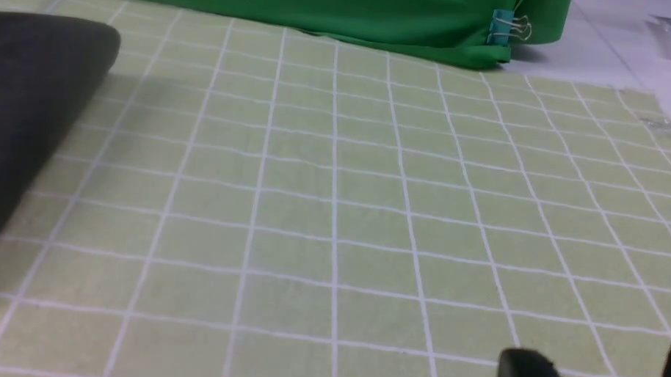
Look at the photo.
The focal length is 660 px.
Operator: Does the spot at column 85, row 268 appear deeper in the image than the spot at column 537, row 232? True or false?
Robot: False
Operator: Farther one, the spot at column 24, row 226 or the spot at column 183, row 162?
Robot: The spot at column 183, row 162
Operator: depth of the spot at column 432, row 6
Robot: Roughly 0.605 meters
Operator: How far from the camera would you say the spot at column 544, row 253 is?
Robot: Roughly 0.398 meters
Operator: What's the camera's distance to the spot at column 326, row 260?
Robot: Roughly 0.356 meters
